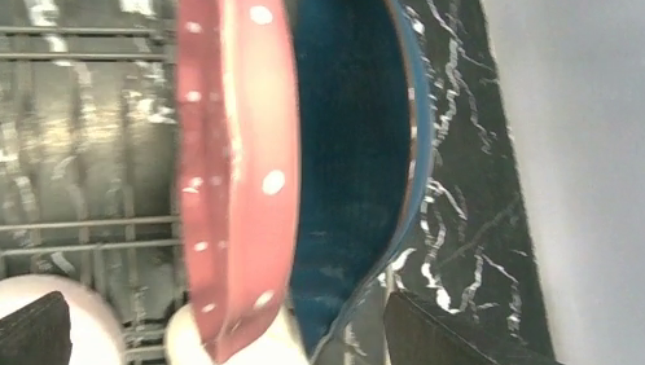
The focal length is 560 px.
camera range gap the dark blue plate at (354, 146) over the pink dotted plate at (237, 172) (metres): 0.106
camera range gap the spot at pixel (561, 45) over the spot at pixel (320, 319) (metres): 0.087
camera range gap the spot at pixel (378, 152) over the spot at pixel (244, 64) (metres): 0.078
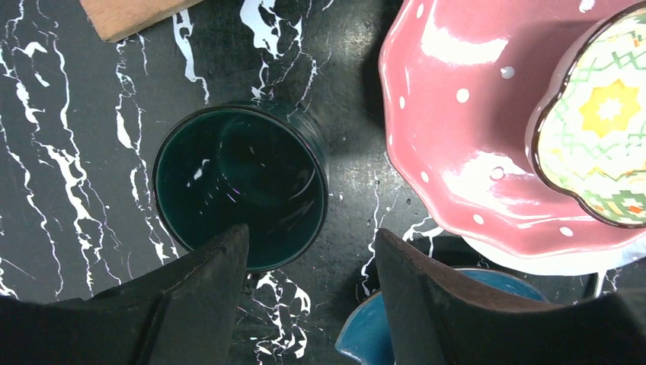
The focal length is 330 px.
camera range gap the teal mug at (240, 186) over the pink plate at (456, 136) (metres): 0.063
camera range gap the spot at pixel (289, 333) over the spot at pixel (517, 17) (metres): 0.136
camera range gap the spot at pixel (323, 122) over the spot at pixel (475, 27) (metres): 0.068
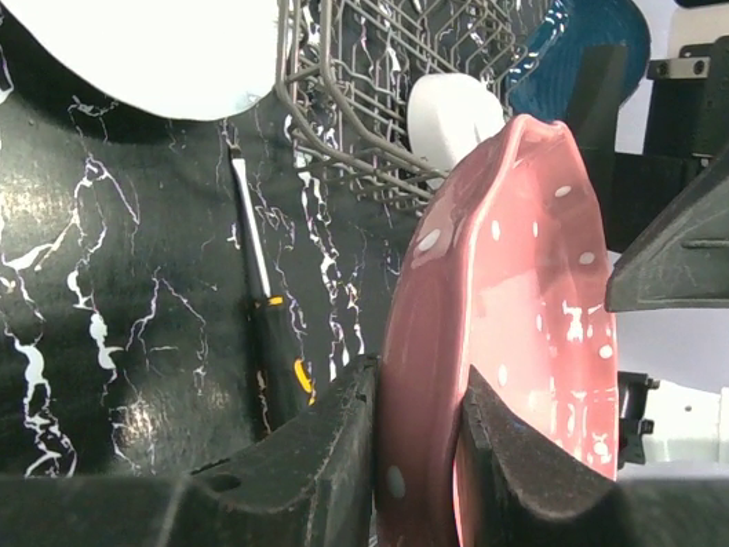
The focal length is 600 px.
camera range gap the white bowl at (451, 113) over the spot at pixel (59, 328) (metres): 0.192
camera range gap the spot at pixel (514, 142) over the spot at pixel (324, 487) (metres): 0.076
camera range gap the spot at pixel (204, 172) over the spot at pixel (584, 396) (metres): 0.126
